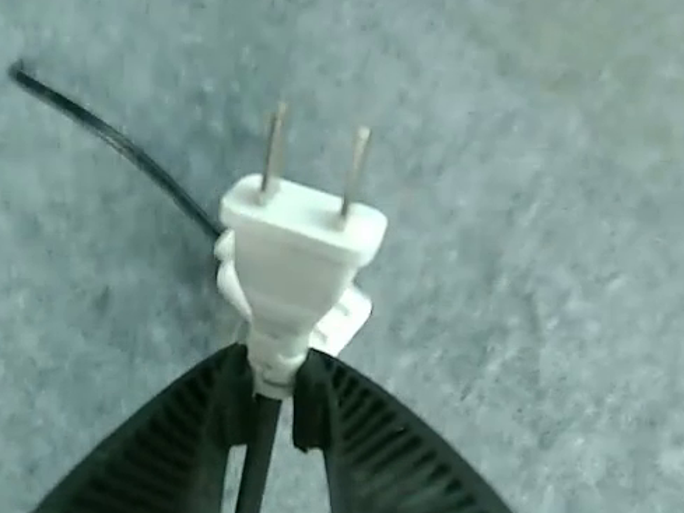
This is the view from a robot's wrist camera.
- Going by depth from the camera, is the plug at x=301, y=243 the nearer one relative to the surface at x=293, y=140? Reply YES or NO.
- YES
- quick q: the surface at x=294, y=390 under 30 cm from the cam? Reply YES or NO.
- YES
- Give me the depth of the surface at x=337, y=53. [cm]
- That's 25.5 cm.
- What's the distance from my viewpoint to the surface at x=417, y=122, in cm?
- The surface at x=417, y=122 sits about 25.3 cm away.
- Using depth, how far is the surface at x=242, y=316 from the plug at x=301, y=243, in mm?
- Roughly 123 mm.
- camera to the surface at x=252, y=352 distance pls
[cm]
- Approximately 12.4 cm.
